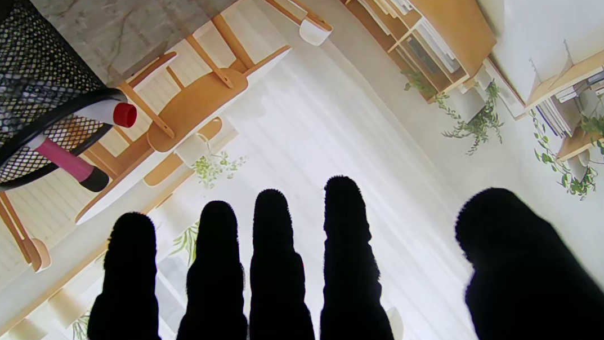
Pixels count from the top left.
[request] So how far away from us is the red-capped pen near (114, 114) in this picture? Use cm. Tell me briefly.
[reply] 17 centimeters or so.
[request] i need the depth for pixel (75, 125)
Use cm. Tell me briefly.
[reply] Somewhere near 21 centimeters.
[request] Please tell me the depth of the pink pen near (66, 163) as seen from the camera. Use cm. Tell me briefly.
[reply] I'd estimate 20 centimeters.
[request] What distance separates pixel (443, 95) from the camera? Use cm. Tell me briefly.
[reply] The depth is 56 centimeters.
